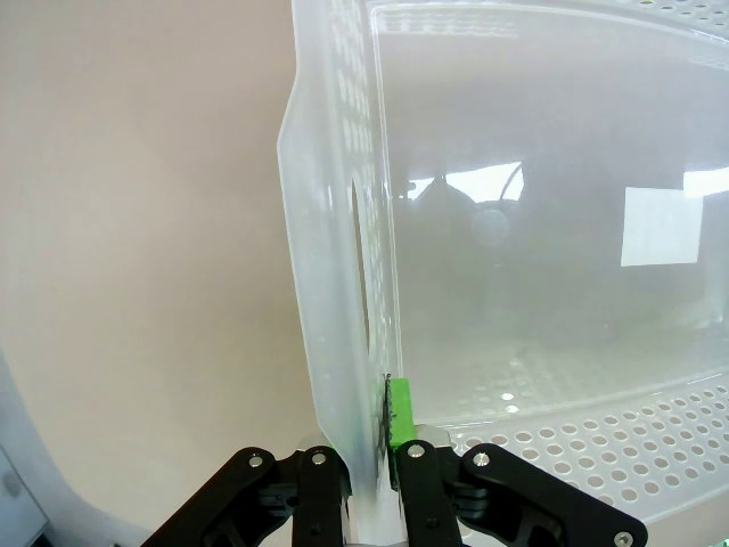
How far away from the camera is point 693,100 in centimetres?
13.9

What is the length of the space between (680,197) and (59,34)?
1.248 feet

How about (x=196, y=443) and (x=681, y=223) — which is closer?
(x=681, y=223)

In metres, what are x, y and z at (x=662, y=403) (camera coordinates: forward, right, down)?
(0.174, 0.161, 0.067)

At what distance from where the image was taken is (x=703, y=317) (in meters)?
0.173

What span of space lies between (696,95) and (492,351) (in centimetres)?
16.9

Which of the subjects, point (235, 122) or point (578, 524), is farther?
point (235, 122)

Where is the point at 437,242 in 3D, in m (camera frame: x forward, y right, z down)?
(0.185, 0.034, -0.017)

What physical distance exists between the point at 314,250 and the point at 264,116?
130 millimetres

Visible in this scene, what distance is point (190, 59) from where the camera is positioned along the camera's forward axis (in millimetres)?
182

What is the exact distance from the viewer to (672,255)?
165mm

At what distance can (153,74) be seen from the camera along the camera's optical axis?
187mm

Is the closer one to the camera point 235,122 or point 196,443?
point 235,122

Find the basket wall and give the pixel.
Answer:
(342,296)

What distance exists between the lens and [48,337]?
0.273 m

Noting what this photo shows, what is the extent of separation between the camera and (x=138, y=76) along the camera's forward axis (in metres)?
0.189

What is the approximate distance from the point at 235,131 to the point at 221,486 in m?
0.164

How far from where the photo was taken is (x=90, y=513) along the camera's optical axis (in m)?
0.369
